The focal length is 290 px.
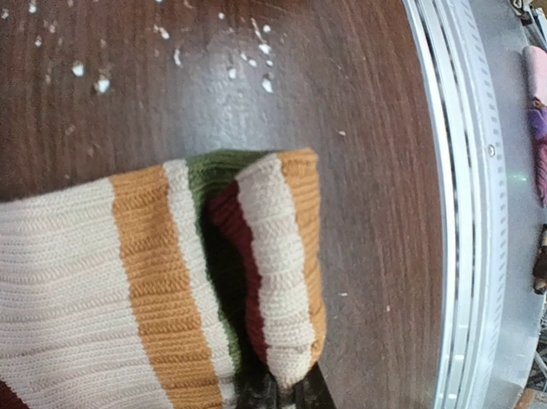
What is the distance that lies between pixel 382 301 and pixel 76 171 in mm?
131

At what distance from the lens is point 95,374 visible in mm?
59

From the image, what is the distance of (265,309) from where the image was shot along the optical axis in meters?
0.07

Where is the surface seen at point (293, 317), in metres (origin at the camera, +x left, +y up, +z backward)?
(-0.005, -0.027, -0.067)

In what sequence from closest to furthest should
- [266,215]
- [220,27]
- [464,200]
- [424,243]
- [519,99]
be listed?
[266,215]
[220,27]
[424,243]
[464,200]
[519,99]

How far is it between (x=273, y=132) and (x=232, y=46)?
3.3 cm

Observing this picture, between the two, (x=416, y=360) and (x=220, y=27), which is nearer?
(x=220, y=27)

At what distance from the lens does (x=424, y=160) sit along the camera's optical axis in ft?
0.46

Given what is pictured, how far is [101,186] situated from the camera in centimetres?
6.6

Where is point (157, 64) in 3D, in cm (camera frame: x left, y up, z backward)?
(3.5, 4.2, -7.6)

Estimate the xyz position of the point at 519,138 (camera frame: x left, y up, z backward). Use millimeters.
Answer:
(-282, 80, -249)

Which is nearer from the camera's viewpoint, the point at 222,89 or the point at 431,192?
the point at 222,89

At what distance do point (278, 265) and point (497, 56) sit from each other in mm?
336

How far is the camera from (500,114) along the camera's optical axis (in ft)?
0.69

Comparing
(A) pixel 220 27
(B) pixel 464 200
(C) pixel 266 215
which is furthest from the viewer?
(B) pixel 464 200

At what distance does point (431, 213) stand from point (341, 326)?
0.267ft

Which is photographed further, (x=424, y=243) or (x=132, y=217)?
(x=424, y=243)

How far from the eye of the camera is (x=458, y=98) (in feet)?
0.55

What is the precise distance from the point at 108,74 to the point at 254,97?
0.154ft

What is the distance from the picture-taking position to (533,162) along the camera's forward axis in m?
0.29

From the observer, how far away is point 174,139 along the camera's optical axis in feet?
0.26

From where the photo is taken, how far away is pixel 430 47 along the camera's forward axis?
150 mm

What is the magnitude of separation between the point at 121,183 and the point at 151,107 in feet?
0.08
